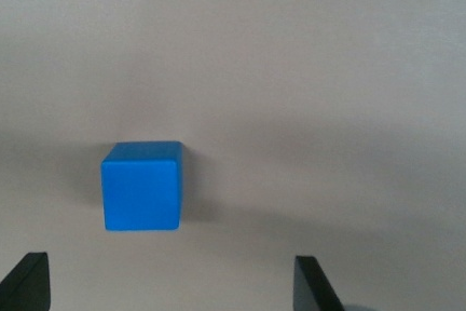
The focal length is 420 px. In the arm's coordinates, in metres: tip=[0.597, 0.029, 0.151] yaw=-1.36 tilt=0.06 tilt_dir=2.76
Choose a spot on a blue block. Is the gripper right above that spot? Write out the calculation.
Blue block: at (139, 172)
Spot straight below the gripper: (193, 161)
Gap right in the picture ≈ -0.032 m
Gap up in the picture ≈ 0.006 m (measured parallel to the ground, though from here the point appears below the landing spot)
Picture right, in the arm's axes = (cos(yaw), sin(yaw)) = (cos(-1.36), sin(-1.36)) = (0.209, -0.978)
Picture up, in the arm's axes = (-sin(yaw), cos(yaw)) = (0.978, 0.209)
Move = gap right × picture right + gap up × picture up = -0.032 × (0.209, -0.978) + 0.006 × (0.978, 0.209) = (-0.001, 0.033) m
Target = tip + move = (0.597, 0.029) + (-0.001, 0.033) = (0.596, 0.062) m
Length of the move = √((-0.001)² + 0.033²) = 0.033 m
Lined up (within 0.02 m)? 0.033 ≥ 0.02, so no
